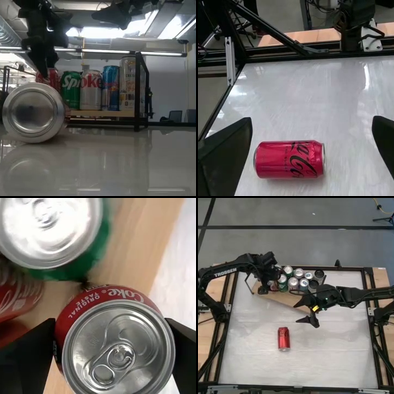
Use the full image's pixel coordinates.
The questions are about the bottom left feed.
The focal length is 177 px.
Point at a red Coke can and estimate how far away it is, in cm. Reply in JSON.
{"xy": [115, 345], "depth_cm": 8.2}
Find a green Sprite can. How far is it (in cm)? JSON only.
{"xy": [47, 230], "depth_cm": 8.2}
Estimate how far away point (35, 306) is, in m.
0.20
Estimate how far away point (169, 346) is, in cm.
8.2
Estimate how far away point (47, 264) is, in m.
0.08
